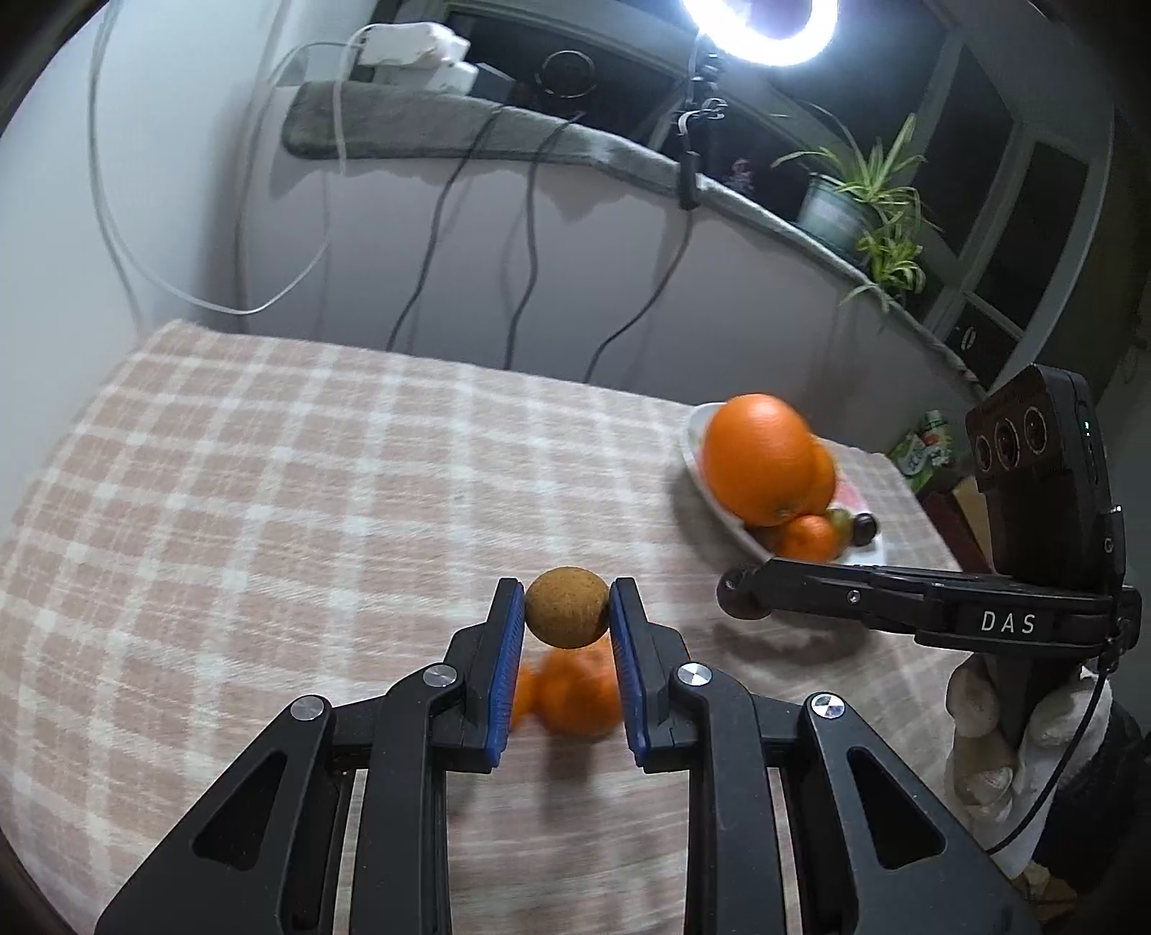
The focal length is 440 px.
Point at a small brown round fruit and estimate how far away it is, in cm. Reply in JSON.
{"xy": [565, 602], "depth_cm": 12.1}
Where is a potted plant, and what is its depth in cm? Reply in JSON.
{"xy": [853, 199], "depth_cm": 44.9}
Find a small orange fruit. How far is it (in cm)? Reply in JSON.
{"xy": [809, 537], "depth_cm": 23.6}
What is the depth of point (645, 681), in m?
0.078
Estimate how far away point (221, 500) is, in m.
0.160
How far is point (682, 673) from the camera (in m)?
0.078
